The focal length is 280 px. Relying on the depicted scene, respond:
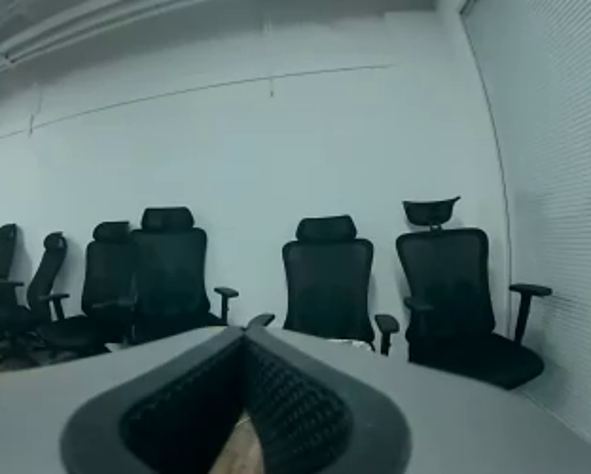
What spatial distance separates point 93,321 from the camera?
1644 millimetres

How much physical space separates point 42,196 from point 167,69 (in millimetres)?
1618

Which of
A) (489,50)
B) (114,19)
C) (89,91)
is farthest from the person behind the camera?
(89,91)

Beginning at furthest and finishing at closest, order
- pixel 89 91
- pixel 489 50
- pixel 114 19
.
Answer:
pixel 89 91, pixel 114 19, pixel 489 50

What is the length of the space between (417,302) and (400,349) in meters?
0.822

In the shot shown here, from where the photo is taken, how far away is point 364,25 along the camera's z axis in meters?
1.767

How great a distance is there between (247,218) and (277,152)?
0.483 meters

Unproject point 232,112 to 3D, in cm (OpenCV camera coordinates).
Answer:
(-43.2, -86.4, 183.5)

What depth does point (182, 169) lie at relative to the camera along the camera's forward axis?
1862 mm

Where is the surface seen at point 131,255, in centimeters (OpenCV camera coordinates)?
(-108.4, 14.7, 173.1)

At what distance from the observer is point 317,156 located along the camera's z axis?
1809 mm

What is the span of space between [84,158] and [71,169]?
17.3 centimetres

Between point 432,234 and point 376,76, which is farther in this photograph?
point 376,76

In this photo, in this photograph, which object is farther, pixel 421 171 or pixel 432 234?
pixel 421 171

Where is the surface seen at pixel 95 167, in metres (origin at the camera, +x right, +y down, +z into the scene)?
(-1.595, -0.520, 1.906)

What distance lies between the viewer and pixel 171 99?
1.861 metres

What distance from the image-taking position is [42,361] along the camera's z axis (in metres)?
1.647

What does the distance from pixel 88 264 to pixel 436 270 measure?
2.264 m

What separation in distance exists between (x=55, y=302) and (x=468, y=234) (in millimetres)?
2612

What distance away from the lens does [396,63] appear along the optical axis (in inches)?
69.05

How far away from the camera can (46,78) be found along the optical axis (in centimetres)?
194.2

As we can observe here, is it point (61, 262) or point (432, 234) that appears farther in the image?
point (61, 262)

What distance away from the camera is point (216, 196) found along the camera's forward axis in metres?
1.856
